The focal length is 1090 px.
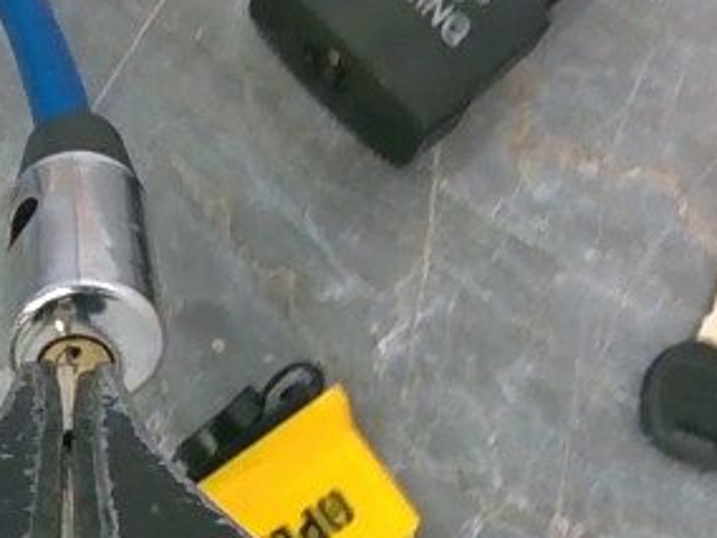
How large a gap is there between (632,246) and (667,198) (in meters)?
0.016

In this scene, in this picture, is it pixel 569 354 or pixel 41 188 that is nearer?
pixel 41 188

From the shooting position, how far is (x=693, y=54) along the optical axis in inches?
12.01

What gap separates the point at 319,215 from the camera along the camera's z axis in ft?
0.898

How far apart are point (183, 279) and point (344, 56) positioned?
64 mm

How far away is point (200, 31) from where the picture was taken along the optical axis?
28.3 centimetres

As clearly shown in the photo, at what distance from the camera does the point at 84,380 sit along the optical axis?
0.132 metres

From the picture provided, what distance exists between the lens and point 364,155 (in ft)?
0.921

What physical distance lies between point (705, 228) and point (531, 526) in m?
0.086

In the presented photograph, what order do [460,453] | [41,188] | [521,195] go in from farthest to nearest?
[521,195]
[460,453]
[41,188]

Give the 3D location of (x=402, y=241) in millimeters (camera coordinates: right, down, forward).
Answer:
(9, -7, 276)

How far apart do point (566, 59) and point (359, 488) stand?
0.429 feet

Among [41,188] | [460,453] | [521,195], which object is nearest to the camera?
[41,188]

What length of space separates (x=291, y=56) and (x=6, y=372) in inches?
4.18

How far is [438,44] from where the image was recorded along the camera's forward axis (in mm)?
263

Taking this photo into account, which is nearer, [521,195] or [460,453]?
[460,453]

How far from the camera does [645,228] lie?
28.8 centimetres

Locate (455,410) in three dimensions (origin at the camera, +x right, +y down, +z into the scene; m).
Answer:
(0.021, 0.033, 0.266)

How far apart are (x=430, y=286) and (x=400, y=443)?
0.039 metres

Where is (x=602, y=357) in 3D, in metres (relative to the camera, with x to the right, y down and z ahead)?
(0.054, 0.021, 0.276)

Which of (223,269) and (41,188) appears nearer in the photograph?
(41,188)

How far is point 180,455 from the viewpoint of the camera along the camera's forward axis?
23.0 cm

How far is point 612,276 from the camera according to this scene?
283mm
